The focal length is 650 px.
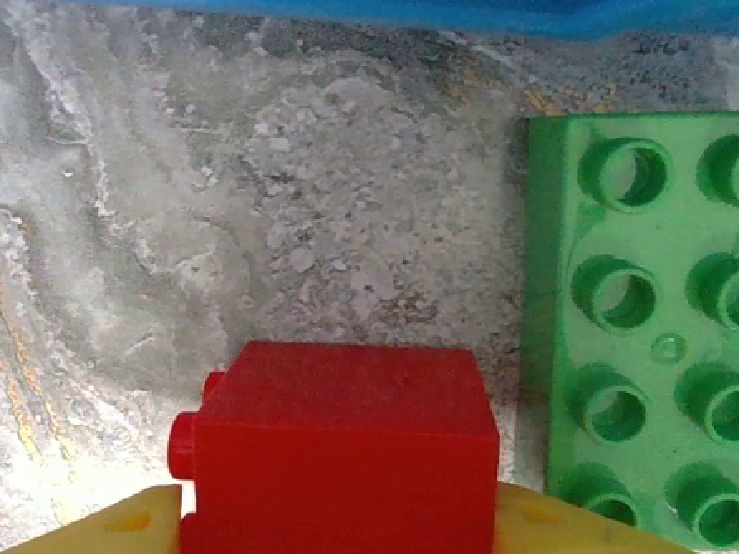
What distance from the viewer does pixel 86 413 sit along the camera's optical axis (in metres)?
0.113

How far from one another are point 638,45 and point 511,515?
2.81 inches

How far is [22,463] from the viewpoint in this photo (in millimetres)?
115

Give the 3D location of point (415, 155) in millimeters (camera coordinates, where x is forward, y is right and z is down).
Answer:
(104, 7, -19)

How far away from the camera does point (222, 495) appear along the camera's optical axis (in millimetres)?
80

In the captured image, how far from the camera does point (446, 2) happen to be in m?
0.073

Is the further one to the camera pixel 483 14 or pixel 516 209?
pixel 516 209

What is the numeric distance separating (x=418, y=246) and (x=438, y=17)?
1.58 inches

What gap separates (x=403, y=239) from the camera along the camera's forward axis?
0.107 m

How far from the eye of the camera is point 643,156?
8.4 cm

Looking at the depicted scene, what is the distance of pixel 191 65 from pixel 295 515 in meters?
0.069

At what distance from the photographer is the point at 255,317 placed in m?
0.109

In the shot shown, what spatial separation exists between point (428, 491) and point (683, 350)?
0.041 m

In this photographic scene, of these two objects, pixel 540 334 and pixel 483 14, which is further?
pixel 540 334

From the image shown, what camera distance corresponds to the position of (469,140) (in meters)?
0.103

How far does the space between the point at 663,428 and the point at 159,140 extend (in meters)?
0.087

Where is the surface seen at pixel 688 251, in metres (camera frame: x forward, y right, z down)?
(0.088, 0.042, -0.003)

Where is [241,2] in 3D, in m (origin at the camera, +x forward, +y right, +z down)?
(0.075, -0.015, -0.032)

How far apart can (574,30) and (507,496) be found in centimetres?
5.9

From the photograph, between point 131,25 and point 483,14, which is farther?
point 131,25

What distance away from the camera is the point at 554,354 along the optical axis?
92 mm
